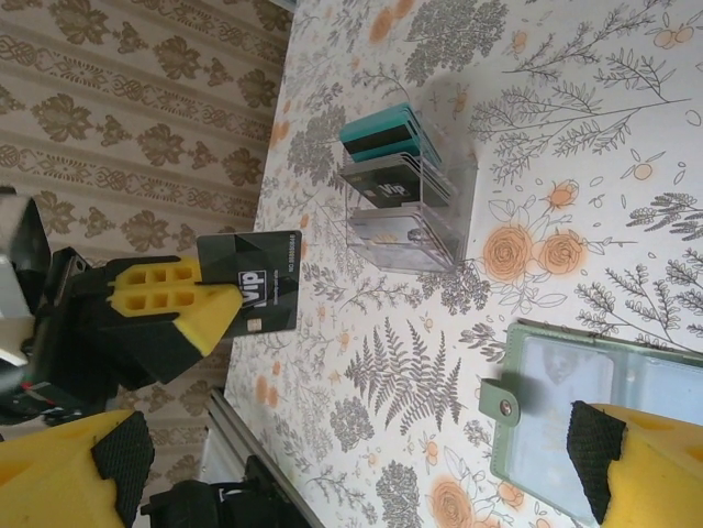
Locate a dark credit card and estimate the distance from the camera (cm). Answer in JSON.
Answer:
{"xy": [260, 282], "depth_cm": 24.5}

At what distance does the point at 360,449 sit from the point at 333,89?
434 mm

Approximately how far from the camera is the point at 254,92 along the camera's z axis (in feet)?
2.495

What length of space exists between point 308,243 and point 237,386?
0.944 feet

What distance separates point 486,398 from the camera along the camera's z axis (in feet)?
0.922

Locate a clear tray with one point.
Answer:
(395, 187)

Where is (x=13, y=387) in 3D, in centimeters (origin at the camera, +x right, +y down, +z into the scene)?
(-17.1, 6.2, 21.3)

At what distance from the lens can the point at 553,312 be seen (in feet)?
0.903

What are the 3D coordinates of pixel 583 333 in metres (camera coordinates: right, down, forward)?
(0.138, 0.042, 0.257)

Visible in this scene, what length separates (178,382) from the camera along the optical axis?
75.1cm

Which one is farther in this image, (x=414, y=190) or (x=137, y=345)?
(x=414, y=190)

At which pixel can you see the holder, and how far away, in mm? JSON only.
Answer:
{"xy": [560, 402], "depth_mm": 255}

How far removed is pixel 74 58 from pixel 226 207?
0.995ft

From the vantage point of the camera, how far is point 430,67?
1.334 feet

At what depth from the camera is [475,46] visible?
0.363m

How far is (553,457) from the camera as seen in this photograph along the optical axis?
255 millimetres

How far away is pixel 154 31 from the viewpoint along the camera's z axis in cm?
66.1

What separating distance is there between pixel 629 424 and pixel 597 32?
0.288 metres

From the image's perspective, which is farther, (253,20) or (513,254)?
(253,20)

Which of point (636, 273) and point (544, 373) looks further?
point (544, 373)
